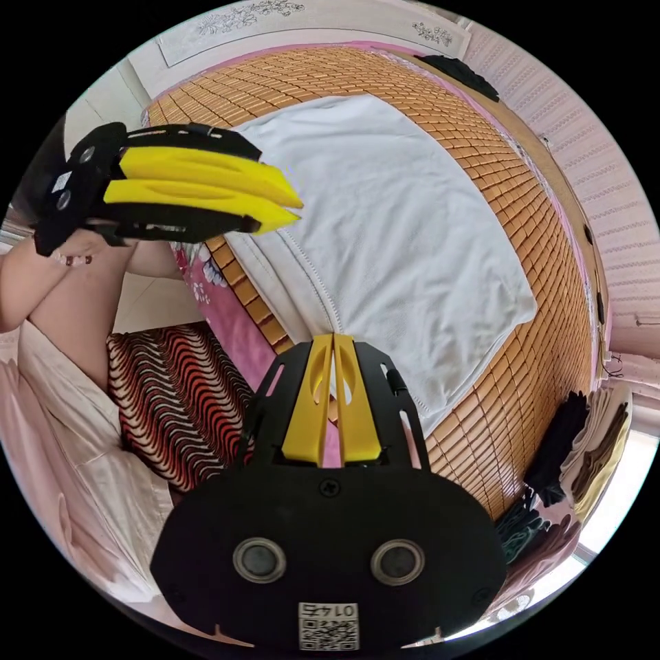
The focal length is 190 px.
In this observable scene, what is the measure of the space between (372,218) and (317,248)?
79 millimetres

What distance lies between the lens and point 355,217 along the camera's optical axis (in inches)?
8.01

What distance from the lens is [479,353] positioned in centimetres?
22.9

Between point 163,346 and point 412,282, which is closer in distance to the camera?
point 412,282

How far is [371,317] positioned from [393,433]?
0.522 feet

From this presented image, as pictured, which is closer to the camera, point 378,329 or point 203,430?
point 378,329

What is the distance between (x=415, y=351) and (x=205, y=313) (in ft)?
0.90

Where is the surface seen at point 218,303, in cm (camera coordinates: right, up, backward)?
(-13.6, 4.0, -21.0)

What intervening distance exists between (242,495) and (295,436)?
28mm

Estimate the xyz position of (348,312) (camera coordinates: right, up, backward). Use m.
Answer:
(0.020, 0.026, -0.207)

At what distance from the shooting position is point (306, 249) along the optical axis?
0.657ft

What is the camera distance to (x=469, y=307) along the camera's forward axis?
227 millimetres

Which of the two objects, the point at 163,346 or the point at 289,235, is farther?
the point at 163,346

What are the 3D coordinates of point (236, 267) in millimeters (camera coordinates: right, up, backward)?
(-106, 79, -197)

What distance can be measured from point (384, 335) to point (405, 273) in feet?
0.26

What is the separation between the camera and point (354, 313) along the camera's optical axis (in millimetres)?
207

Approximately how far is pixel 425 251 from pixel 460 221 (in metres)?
0.10

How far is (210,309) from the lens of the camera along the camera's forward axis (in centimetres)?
21.9

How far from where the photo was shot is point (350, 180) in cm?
20.1

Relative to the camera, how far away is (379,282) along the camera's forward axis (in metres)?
0.21

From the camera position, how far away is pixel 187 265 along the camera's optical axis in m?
0.21
